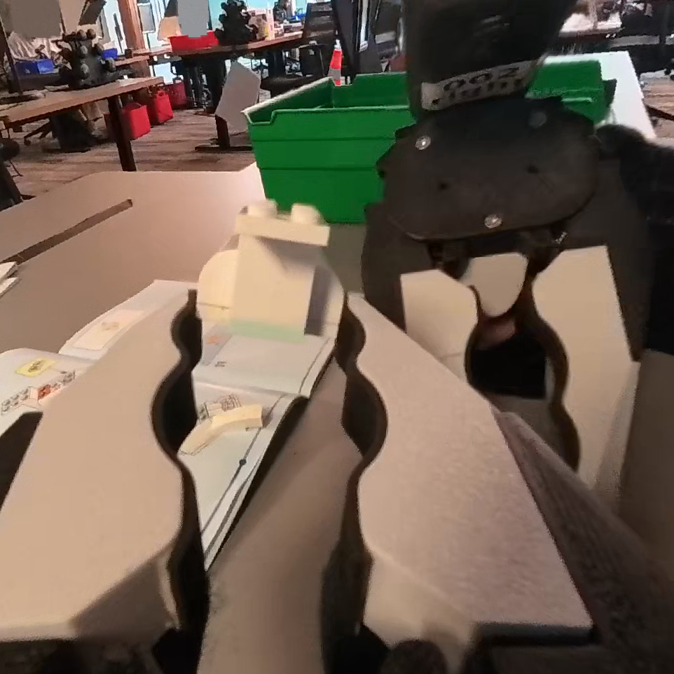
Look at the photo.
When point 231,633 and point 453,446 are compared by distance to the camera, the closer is point 453,446.
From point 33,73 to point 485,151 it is 5220 millimetres.
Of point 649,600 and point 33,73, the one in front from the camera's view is point 649,600.
